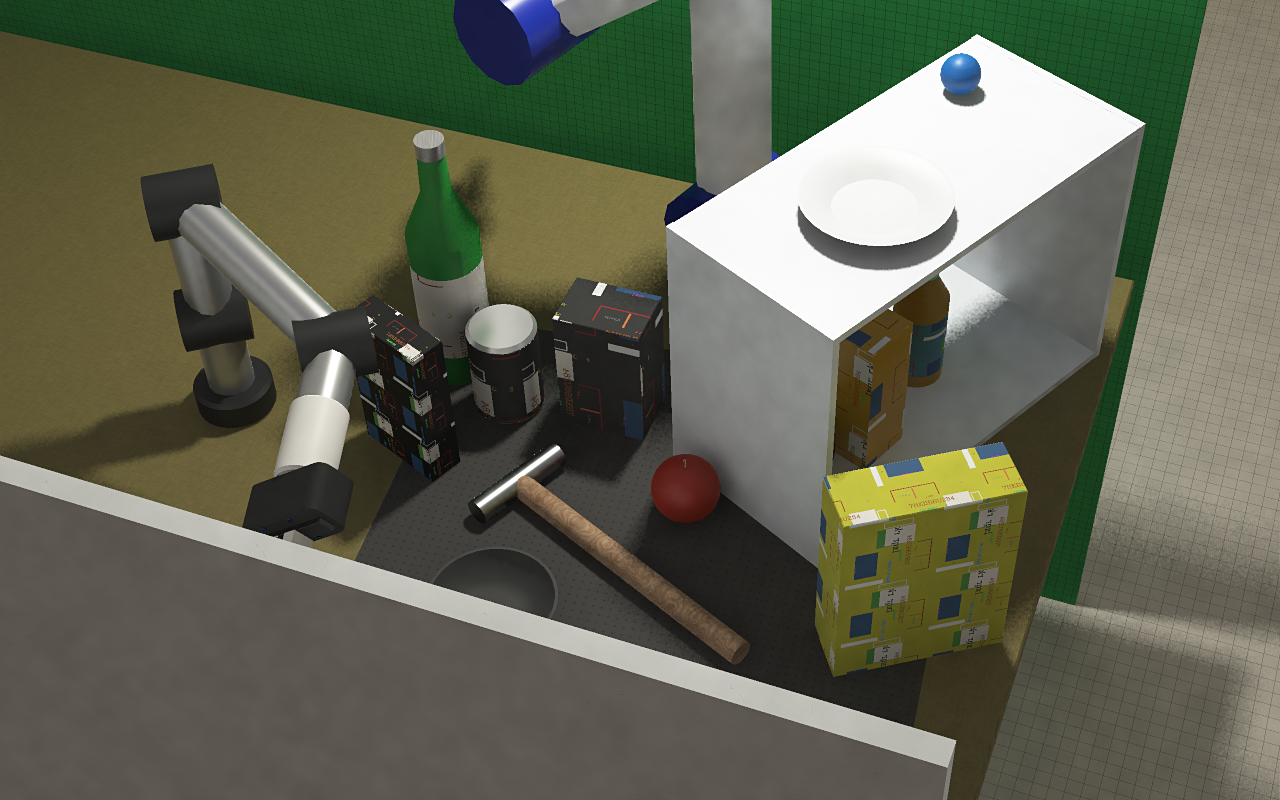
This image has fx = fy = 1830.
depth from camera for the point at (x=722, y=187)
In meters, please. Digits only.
1.92
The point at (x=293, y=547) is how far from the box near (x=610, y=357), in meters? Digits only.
0.68
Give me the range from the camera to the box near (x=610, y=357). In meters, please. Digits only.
1.83
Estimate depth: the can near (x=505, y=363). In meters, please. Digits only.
1.86
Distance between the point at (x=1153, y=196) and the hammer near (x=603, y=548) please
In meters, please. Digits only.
0.74
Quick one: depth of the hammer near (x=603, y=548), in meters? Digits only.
1.77
